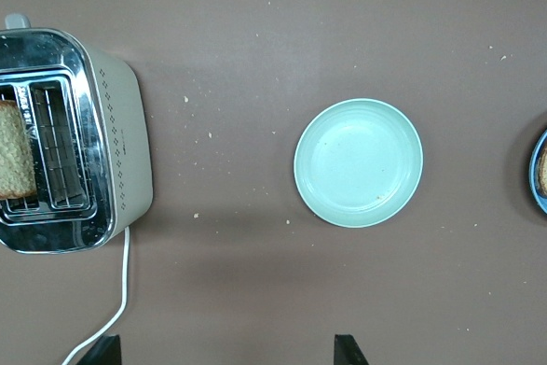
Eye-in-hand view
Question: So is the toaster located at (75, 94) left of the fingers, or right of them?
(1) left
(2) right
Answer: (1) left

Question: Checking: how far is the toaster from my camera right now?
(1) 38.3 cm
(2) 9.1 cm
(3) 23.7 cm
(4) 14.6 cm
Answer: (1) 38.3 cm

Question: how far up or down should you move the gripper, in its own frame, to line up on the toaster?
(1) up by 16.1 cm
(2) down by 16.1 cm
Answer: (1) up by 16.1 cm

